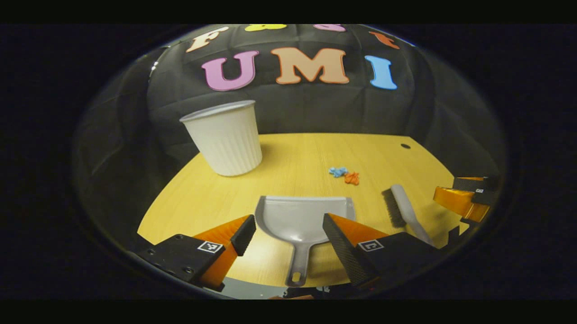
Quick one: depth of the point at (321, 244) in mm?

Estimated at 225 mm.

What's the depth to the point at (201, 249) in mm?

63 mm or so.

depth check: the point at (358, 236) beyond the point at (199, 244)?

yes

